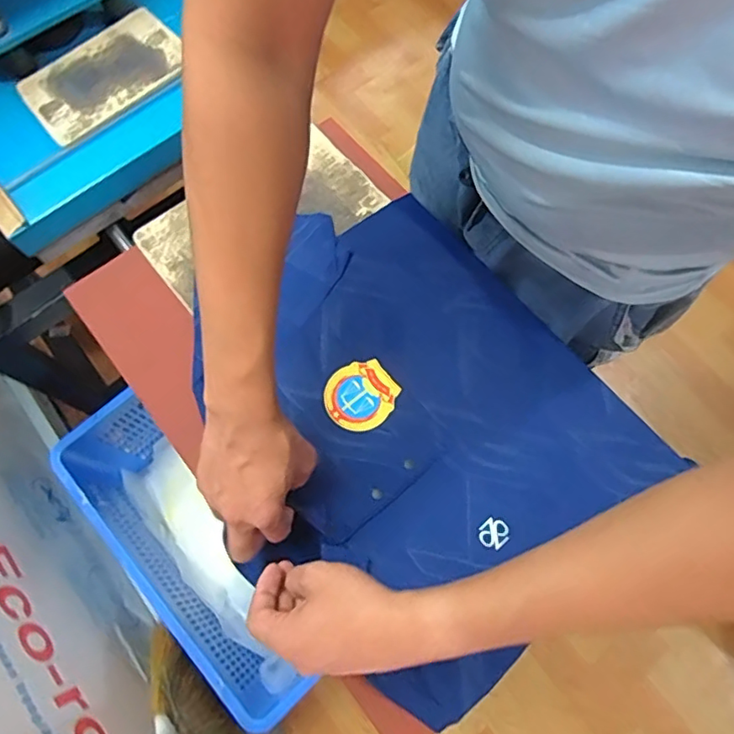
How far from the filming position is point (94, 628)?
0.947m

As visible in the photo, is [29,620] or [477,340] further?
[29,620]

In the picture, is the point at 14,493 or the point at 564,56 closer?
the point at 564,56

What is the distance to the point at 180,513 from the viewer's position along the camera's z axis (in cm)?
126.5

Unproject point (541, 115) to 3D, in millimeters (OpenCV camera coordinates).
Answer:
(110, -158, 341)

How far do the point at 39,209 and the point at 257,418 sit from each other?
0.410 meters

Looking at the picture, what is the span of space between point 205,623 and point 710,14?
1128 mm

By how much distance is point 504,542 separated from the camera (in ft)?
1.844

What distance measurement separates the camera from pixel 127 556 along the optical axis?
41.78 inches

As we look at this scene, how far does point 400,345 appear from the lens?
2.034 ft

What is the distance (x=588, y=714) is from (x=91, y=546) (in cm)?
112.4

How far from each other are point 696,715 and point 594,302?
1.180 meters

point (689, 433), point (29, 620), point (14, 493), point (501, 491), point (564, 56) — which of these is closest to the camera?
point (564, 56)

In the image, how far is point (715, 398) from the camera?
1.469m

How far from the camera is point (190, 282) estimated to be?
65.1 cm

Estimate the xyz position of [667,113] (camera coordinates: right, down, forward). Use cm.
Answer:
(14.6, -12.3, 26.2)

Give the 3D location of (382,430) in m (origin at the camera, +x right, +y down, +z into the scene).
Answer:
(0.017, 0.066, 0.594)

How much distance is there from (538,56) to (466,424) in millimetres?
371

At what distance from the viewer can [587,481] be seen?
1.902ft

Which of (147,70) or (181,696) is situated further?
(181,696)

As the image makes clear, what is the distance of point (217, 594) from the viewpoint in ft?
4.000

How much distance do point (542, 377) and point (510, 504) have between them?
0.148 meters

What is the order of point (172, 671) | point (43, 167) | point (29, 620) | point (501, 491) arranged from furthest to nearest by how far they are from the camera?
point (172, 671)
point (29, 620)
point (43, 167)
point (501, 491)
